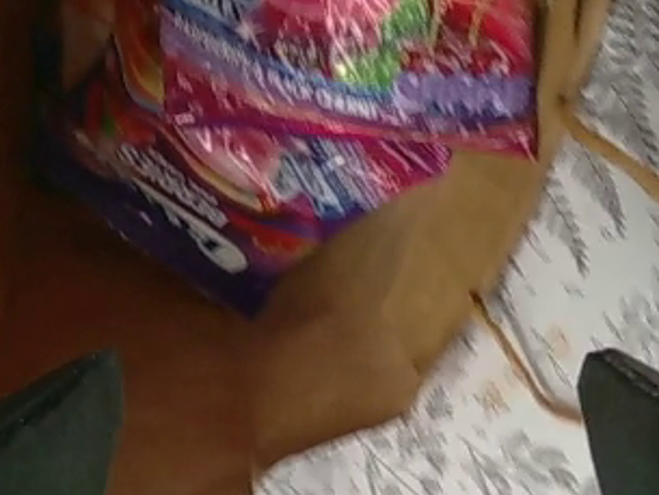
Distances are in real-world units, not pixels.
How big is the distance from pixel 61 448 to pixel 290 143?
0.218 meters

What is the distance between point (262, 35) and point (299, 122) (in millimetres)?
31

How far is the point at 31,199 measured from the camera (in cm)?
47.9

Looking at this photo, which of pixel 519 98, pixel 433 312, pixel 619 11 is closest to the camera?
pixel 619 11

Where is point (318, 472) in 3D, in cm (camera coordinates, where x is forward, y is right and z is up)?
(43.1, -0.5, -11.5)

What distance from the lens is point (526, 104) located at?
25.3 cm

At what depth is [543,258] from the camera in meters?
0.264

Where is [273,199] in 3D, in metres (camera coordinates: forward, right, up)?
(0.341, -0.022, 0.019)

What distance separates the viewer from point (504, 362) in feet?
0.942

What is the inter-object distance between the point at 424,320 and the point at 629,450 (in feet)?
0.619

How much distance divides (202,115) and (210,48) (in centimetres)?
2.9

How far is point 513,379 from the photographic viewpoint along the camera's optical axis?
283mm

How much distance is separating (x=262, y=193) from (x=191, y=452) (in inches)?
4.26

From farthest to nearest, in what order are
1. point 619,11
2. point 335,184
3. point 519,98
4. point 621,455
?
point 335,184
point 519,98
point 619,11
point 621,455

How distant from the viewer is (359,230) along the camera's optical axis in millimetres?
364

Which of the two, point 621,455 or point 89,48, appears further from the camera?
point 89,48

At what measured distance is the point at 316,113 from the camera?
27.6 centimetres

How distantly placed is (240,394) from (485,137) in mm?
172

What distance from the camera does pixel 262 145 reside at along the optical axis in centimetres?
32.8

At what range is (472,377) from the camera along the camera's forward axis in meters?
0.305

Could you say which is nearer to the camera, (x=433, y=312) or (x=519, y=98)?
(x=519, y=98)

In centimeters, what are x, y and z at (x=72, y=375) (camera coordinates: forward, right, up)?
(13.0, -3.9, -2.0)
